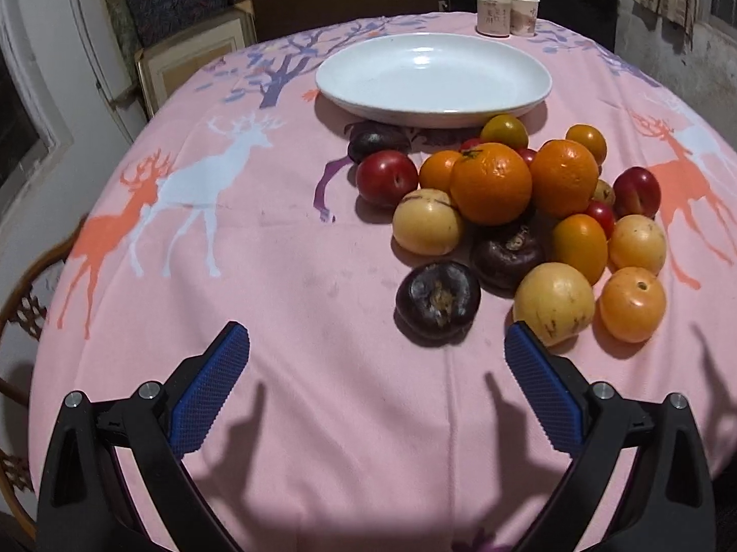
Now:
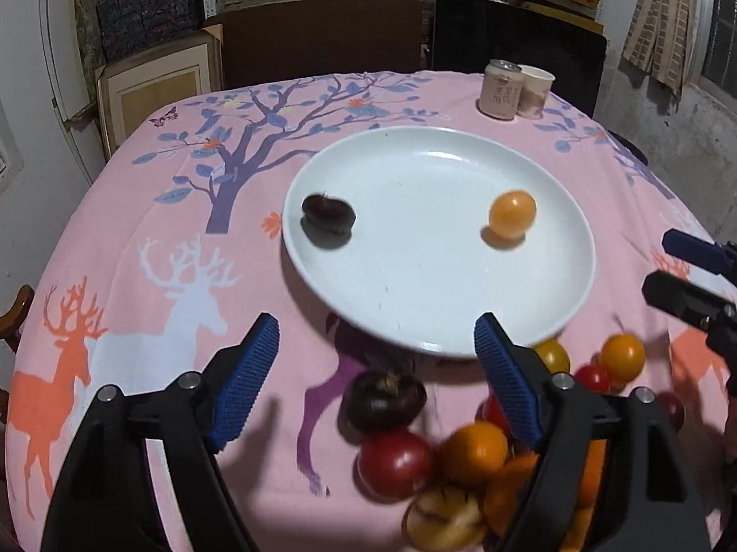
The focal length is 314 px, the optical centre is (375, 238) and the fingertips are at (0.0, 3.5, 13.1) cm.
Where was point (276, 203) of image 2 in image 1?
[312, 86]
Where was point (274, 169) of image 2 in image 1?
[310, 73]
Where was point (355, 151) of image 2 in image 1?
[368, 49]
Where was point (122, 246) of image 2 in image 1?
[192, 126]
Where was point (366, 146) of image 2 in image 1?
[377, 46]
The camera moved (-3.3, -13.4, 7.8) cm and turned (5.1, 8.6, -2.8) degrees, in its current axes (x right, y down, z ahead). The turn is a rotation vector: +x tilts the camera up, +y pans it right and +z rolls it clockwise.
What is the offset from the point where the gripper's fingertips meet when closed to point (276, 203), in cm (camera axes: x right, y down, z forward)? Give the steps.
Same point in image 1: (312, 86)
Lens distortion: too large to triangulate
Depth ~ 28.3 cm
Right of the camera ~ -9.3 cm
Down from the camera ~ -3.2 cm
From the fingertips = (right, down, depth) - fingertips = (-9.3, -3.2, 28.3) - (0.0, 3.5, 13.1) = (-9.3, -6.7, 15.2) cm
If I closed now, would that point be between the fingertips? no
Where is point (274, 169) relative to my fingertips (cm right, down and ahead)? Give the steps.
Same point in image 1: (310, 73)
Lens distortion: too large to triangulate
Depth ~ 32.3 cm
Right of the camera ~ -11.0 cm
Down from the camera ~ -7.4 cm
From the fingertips = (right, down, depth) - fingertips = (-11.0, -7.4, 32.3) - (0.0, 3.5, 13.1) = (-11.0, -10.9, 19.2) cm
If I closed now, would that point be between the fingertips? no
